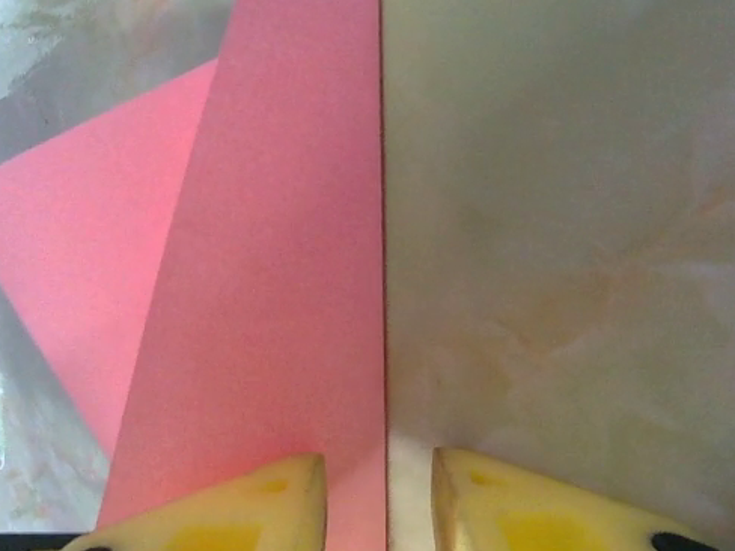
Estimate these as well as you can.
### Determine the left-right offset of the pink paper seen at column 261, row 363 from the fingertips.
left by 1.8 centimeters

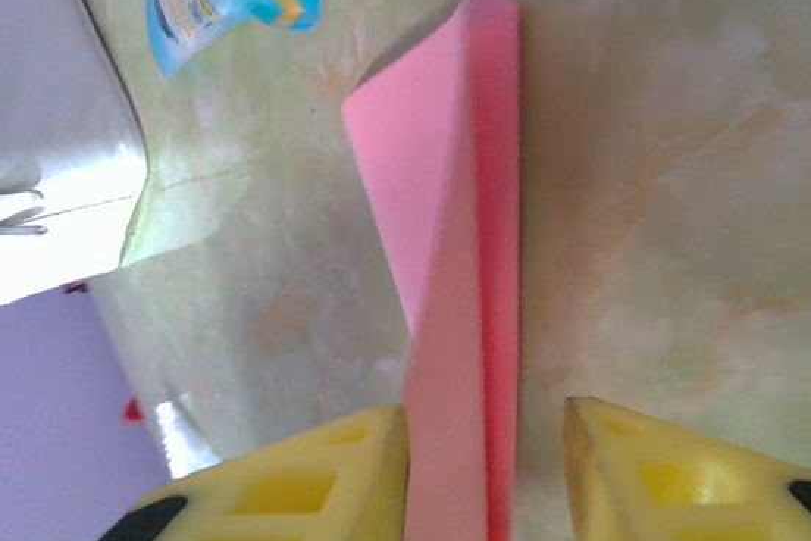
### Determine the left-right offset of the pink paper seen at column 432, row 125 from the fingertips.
left by 1.3 centimeters

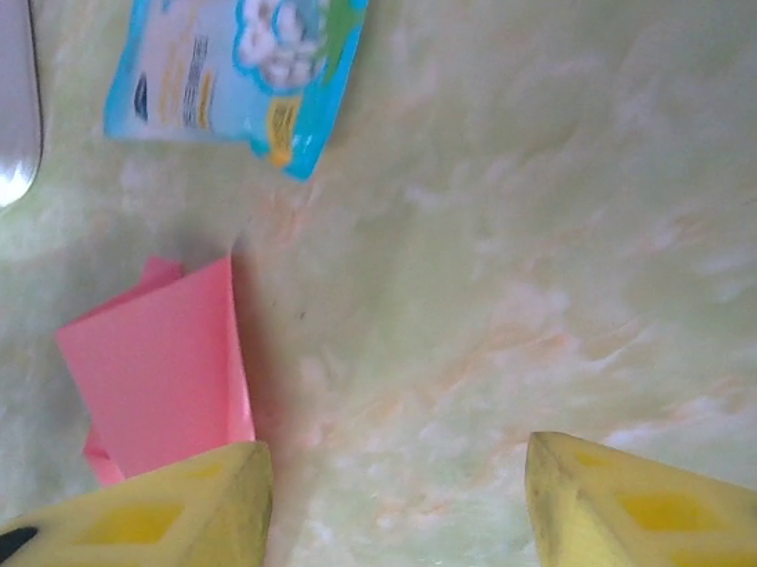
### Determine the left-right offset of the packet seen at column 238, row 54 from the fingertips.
left by 6.6 centimeters

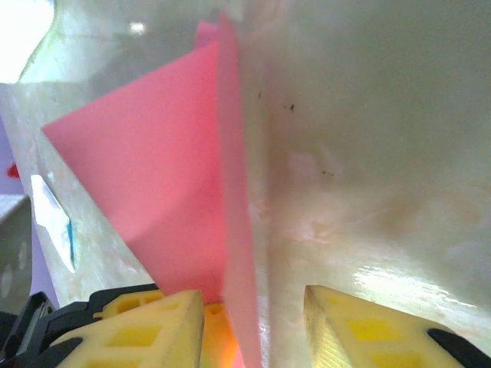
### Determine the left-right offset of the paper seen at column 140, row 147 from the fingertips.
left by 4.1 centimeters

